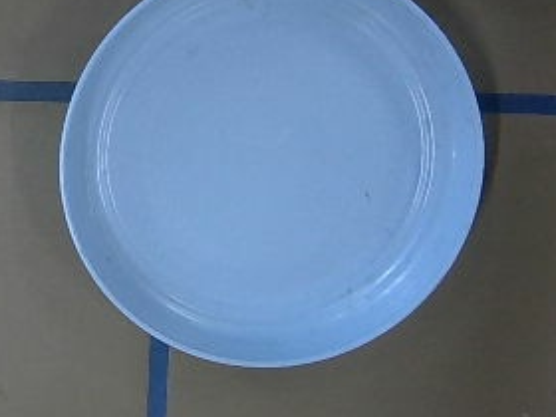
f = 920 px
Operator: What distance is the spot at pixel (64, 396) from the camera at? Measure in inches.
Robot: The camera is 19.0 in from the spot at pixel (64, 396).
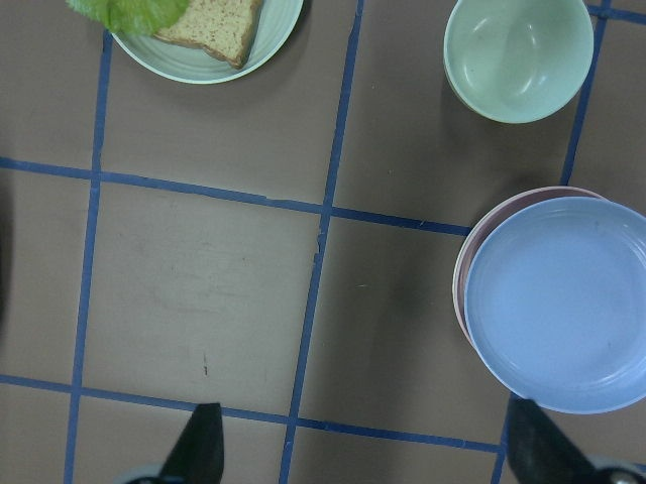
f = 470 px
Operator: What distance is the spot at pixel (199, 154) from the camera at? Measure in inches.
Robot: The camera is 19.0 in from the spot at pixel (199, 154).
